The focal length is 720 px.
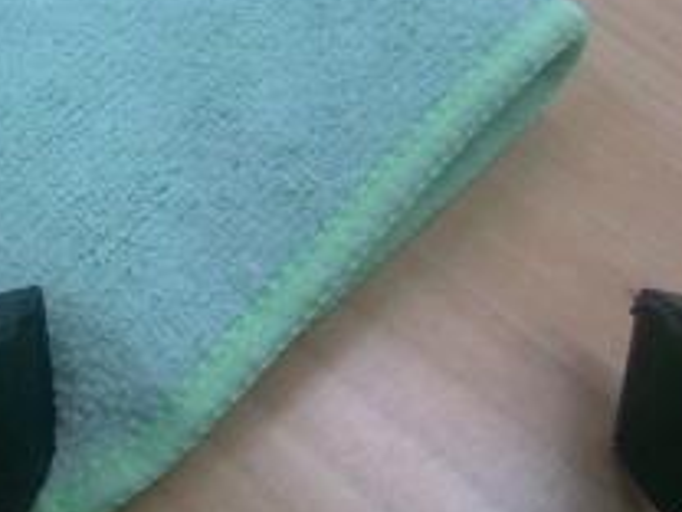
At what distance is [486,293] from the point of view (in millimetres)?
114

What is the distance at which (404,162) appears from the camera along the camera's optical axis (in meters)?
0.093

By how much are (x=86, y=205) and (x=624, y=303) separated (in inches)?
3.22

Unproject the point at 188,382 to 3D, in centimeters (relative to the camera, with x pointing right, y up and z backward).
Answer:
(-1.9, -1.6, -8.6)

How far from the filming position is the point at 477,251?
11.8cm

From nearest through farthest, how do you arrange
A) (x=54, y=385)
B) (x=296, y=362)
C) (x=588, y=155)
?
(x=54, y=385) < (x=296, y=362) < (x=588, y=155)

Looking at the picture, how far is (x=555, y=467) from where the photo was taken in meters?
0.101

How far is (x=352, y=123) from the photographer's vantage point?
0.096 m

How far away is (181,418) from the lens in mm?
86

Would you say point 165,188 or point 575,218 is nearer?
point 165,188

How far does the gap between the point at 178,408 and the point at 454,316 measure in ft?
0.152

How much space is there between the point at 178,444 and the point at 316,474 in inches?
0.82

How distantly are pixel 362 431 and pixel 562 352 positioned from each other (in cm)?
3.3

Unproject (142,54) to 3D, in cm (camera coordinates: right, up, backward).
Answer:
(-2.9, 2.9, -10.2)

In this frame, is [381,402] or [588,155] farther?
[588,155]

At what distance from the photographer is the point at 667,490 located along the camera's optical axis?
8.3 centimetres

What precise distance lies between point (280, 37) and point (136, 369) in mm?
50

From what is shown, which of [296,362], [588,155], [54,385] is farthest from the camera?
[588,155]

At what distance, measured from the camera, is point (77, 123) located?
99 mm

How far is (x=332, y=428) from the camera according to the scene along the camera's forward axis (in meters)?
0.102

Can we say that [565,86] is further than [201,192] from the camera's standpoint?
Yes

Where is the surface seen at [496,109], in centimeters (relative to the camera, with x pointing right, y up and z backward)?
(2.0, 1.9, -9.8)

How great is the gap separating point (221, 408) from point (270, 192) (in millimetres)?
29
